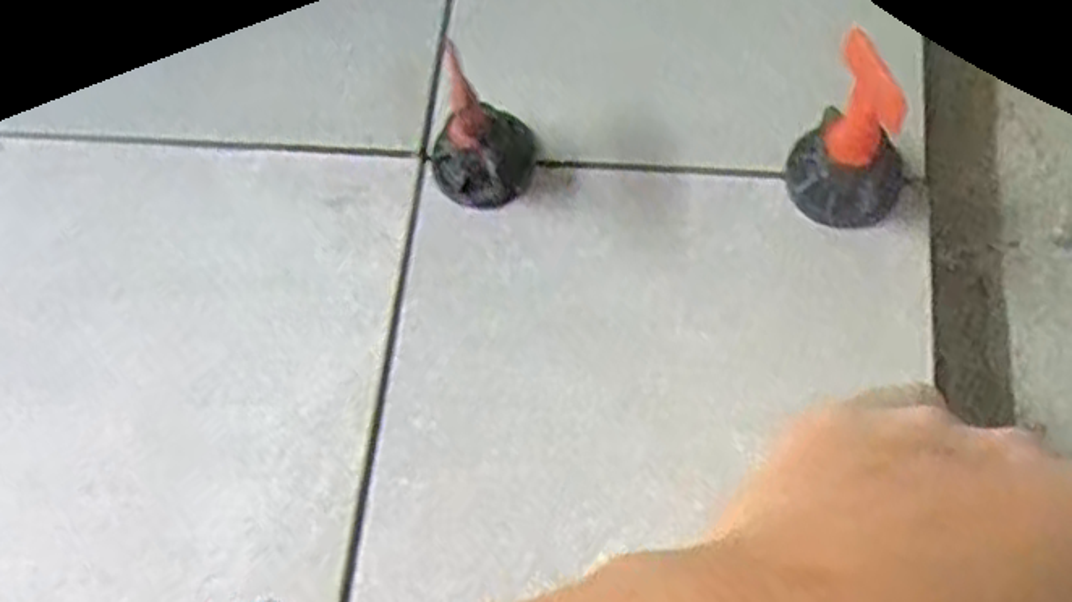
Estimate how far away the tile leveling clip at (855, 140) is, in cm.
28.2
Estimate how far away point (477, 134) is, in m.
0.284
